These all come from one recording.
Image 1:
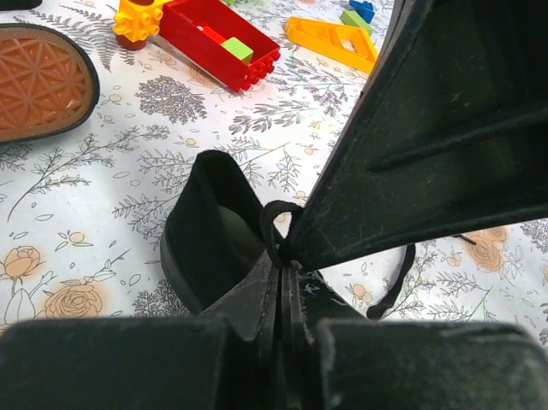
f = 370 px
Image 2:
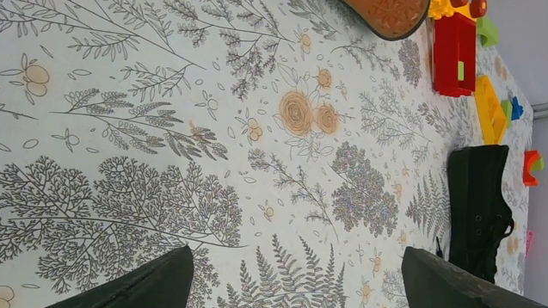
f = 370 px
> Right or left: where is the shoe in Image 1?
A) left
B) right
A) left
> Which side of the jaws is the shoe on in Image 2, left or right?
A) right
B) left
A) right
